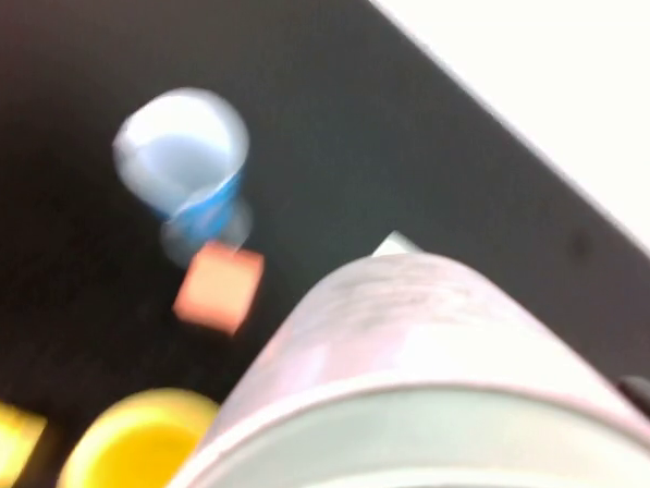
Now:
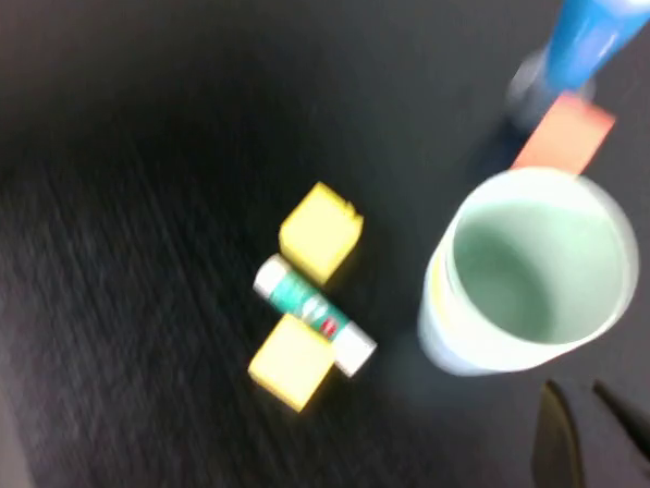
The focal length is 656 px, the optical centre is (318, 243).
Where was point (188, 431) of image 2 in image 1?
out of view
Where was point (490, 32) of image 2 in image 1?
hidden
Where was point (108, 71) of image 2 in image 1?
out of view
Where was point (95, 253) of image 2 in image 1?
out of view
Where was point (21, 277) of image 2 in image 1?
out of view
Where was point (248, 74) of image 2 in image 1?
out of view
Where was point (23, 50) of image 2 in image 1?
out of view
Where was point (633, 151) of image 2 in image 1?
[328, 228]
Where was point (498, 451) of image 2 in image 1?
out of view
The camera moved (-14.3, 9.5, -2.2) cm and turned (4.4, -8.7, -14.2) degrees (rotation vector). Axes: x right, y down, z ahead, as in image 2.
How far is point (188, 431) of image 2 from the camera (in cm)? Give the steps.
Match in image 1: out of view, so can't triangulate
Depth by eye ≈ 39.0 cm
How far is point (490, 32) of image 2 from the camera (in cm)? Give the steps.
Match in image 1: hidden, so can't triangulate
Depth by eye ≈ 48.2 cm
